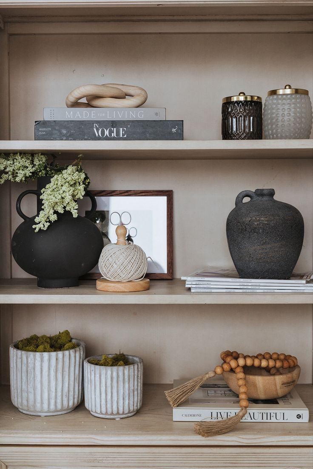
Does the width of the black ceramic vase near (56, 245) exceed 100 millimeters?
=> Yes.
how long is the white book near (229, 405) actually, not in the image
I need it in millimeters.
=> 290 millimeters.
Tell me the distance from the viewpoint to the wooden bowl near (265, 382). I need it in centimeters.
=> 165.1 centimeters.
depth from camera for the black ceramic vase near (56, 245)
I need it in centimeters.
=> 165.5 centimeters.
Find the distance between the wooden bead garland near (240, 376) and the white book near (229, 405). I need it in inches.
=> 2.8 inches.
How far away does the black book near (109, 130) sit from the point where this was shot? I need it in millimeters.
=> 1637 millimeters.
